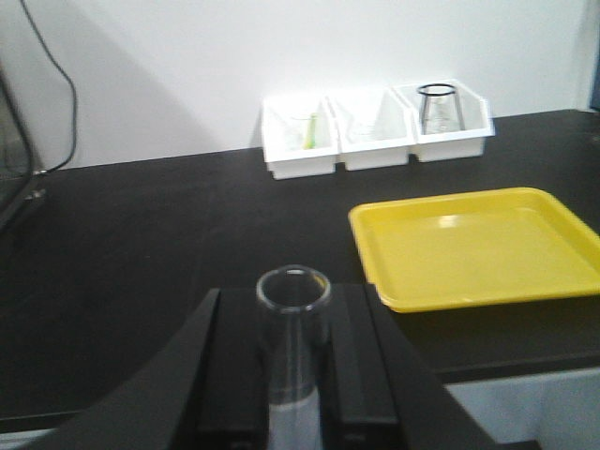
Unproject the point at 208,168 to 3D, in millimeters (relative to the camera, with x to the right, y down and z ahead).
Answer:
(-193, -94, 1104)

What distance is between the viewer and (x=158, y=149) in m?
1.187

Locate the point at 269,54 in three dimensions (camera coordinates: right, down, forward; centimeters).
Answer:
(-4.6, -35.8, 108.3)

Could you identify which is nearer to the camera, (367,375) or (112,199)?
(367,375)

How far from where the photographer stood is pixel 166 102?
112.7 cm

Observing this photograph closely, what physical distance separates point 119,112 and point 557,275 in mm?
981

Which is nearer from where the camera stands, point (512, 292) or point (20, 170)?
point (512, 292)

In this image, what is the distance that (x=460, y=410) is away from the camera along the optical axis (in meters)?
0.074

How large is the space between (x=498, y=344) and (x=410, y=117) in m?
0.545

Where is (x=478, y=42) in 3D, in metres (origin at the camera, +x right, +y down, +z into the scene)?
(0.446, -0.389, 1.094)

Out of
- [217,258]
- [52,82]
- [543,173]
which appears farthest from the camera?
[52,82]

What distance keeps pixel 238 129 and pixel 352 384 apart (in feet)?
3.672

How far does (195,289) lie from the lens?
70.4 centimetres

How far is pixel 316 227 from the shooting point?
820 millimetres

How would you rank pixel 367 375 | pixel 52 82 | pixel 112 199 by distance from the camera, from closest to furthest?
1. pixel 367 375
2. pixel 112 199
3. pixel 52 82

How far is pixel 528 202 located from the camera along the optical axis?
0.786 meters

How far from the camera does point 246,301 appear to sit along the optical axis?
111mm

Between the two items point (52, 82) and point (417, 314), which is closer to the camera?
point (417, 314)

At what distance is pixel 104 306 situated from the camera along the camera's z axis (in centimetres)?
69.5

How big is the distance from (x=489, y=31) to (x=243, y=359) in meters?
1.181

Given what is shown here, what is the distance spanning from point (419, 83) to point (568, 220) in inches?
21.76

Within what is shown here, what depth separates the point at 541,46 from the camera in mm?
1104

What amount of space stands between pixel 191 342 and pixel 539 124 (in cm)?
120.2
